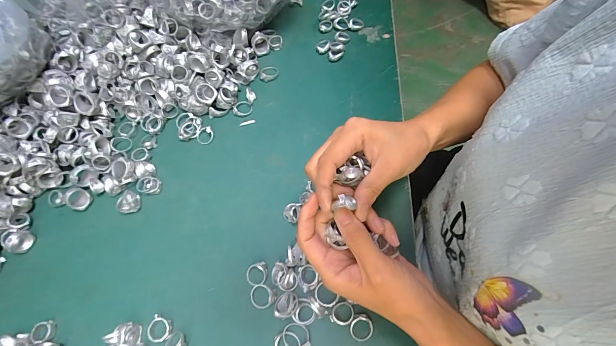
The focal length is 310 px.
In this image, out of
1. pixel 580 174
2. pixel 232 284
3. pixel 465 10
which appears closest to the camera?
pixel 580 174

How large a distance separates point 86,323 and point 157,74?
12.02 inches

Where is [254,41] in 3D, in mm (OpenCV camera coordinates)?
(-77, -190, 451)

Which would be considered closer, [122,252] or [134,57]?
[122,252]

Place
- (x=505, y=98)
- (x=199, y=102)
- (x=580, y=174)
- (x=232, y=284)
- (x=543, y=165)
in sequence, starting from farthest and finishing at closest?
1. (x=199, y=102)
2. (x=232, y=284)
3. (x=505, y=98)
4. (x=543, y=165)
5. (x=580, y=174)

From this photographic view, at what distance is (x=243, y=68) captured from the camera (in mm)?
425

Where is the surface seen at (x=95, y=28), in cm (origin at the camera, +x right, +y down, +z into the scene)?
(-28.2, -19.3, 41.6)

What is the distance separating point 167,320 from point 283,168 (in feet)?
0.668

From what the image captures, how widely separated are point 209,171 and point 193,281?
0.131m

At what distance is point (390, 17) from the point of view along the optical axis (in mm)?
472

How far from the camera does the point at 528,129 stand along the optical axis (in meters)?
0.220

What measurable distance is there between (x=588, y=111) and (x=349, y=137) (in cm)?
14.7

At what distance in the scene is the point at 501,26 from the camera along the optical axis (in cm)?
141.5

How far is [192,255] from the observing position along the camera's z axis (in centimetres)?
35.1

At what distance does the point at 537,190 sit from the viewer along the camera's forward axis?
209mm

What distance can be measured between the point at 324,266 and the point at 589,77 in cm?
21.7

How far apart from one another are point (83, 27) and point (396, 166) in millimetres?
468

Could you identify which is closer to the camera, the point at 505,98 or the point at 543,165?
the point at 543,165

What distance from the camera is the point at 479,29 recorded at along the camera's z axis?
141.6cm

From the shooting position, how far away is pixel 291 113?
41.9 cm

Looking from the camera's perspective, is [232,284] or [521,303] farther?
[232,284]

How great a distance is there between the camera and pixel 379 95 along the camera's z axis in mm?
419

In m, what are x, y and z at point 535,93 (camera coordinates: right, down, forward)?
(0.164, -0.057, 0.226)
